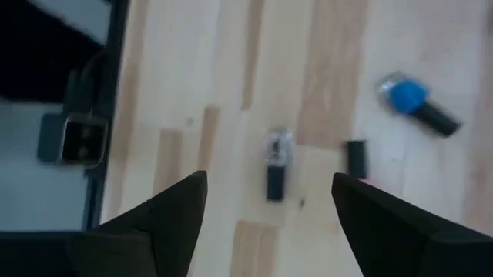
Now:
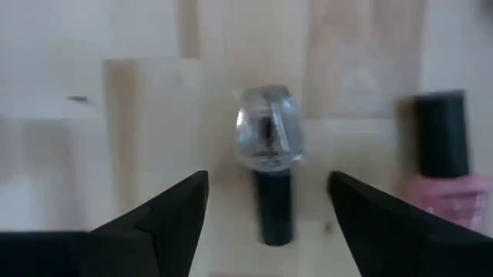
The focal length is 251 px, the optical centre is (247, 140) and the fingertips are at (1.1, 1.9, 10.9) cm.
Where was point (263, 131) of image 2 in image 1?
[274, 147]
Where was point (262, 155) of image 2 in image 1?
[271, 158]
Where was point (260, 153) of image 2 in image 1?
[271, 157]
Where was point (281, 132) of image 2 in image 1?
[282, 148]
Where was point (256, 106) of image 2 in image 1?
[272, 136]
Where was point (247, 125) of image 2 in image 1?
[267, 144]
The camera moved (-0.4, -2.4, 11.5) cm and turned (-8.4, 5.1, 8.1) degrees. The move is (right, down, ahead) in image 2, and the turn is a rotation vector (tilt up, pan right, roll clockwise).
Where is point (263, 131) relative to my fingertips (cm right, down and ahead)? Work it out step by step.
Same point in image 1: (274, 147)
Lens distortion: small
Corrected for the turn = (274, 147) rotated by (8.4, -5.1, -8.1) degrees = (250, 108)
Shift in y = 108 − 131 = -23 px
Pixels from centre = 108 − 140 = -32 px
Depth = (focal length × move down − pixels from centre × move ahead) / shift = (251 × (-2.4) − (-32) × 11.5) / (-23) = (-602.4 − (-368)) / (-23) = -234.4 / (-23) = 10.2 cm
Right of the camera = (x − centre x) × depth / focal length = (263 − 247) × 10.2 / 251 = 0.7 cm
Down from the camera = (y − centre y) × depth / focal length = (131 − 140) × 10.2 / 251 = -0.4 cm
From the fingertips = (right, down, depth) − fingertips = (0.7, -0.4, 10.2) − (1.1, 1.9, 10.9) = (-0.4, -2.3, -0.7) cm
Is that point where the fingertips would close? no
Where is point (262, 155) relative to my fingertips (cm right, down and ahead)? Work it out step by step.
Same point in image 1: (271, 158)
Lens distortion: small
Corrected for the turn = (271, 158) rotated by (8.4, -5.1, -8.1) degrees = (248, 119)
Shift in y = 119 − 155 = -36 px
Pixels from centre = 119 − 140 = -21 px
Depth = (focal length × move down − pixels from centre × move ahead) / shift = (251 × (-2.4) − (-21) × 11.5) / (-36) = (-602.4 − (-241.5)) / (-36) = -360.9 / (-36) = 10.0 cm
Right of the camera = (x − centre x) × depth / focal length = (262 − 247) × 10.0 / 251 = 0.6 cm
Down from the camera = (y − centre y) × depth / focal length = (155 − 140) × 10.0 / 251 = 0.6 cm
From the fingertips = (right, down, depth) − fingertips = (0.6, 0.6, 10.0) − (1.1, 1.9, 10.9) = (-0.5, -1.3, -0.9) cm
Is that point where the fingertips would close? maybe
